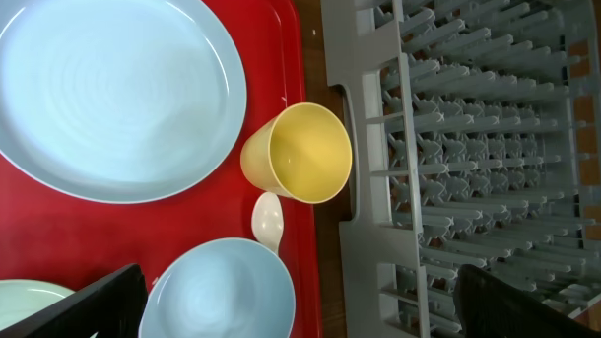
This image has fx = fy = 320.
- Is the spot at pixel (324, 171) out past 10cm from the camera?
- Yes.
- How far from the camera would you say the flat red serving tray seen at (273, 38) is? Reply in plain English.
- That's 32.3cm.
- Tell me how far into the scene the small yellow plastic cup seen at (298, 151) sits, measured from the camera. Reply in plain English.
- 30.4cm or so.
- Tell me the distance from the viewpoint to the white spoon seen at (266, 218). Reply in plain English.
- That's 30.0cm.
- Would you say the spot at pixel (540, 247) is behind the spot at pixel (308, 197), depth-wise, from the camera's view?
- Yes.
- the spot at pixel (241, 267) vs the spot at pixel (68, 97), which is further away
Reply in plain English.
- I'd go with the spot at pixel (241, 267).
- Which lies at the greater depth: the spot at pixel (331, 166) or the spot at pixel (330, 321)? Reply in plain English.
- the spot at pixel (330, 321)
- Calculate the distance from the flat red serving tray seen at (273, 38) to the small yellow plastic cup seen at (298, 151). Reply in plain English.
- About 11.9cm apart.
